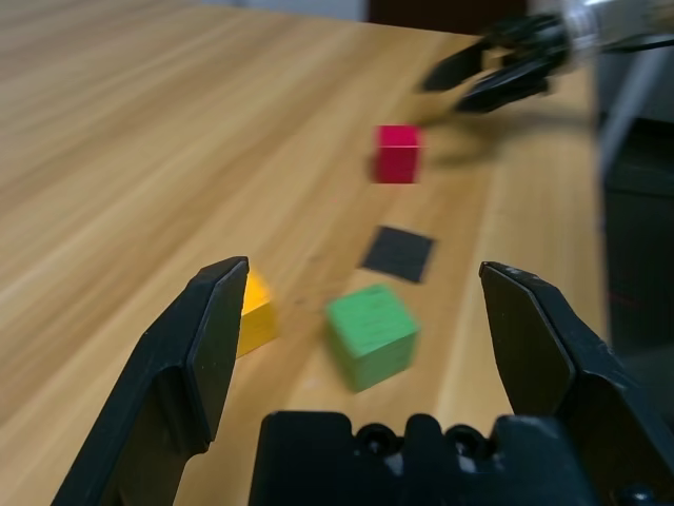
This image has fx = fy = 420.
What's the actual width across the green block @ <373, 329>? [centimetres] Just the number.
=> 4.8
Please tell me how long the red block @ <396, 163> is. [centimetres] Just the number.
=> 5.1
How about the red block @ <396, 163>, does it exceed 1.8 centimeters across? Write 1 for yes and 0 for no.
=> 1
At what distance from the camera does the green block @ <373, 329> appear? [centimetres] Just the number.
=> 22.5
